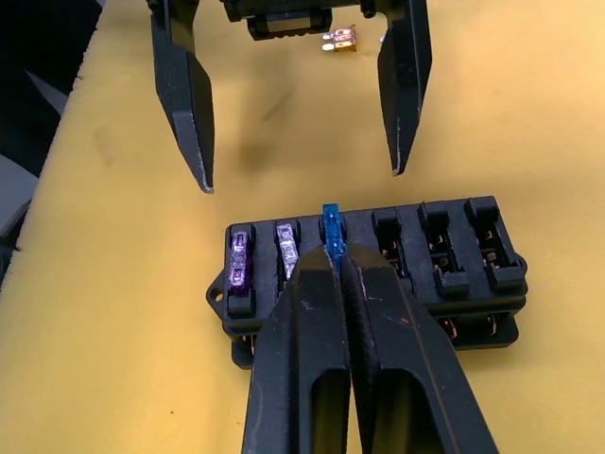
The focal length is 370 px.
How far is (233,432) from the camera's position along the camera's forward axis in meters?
0.118

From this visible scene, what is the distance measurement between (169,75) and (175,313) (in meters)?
0.088

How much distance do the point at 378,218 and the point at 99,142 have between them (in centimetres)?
15.7

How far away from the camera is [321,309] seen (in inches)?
2.65

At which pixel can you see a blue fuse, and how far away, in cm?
(330, 227), 11.0 cm

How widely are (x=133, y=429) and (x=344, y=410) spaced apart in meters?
0.095

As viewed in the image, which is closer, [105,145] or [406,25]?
[406,25]

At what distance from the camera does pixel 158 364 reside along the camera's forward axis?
0.131 meters

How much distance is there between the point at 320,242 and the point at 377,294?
4.8 cm

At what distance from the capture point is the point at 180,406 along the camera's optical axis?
12.4 centimetres

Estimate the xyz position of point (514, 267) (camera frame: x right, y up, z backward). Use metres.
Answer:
(0.059, -0.011, -0.102)

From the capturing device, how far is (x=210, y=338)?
0.439 ft

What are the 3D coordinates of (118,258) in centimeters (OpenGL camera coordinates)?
(-7.7, -1.4, -15.5)

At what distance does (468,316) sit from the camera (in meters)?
0.110

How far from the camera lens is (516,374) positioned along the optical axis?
0.117m

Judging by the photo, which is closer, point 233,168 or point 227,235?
point 227,235

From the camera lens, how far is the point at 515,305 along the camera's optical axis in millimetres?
106
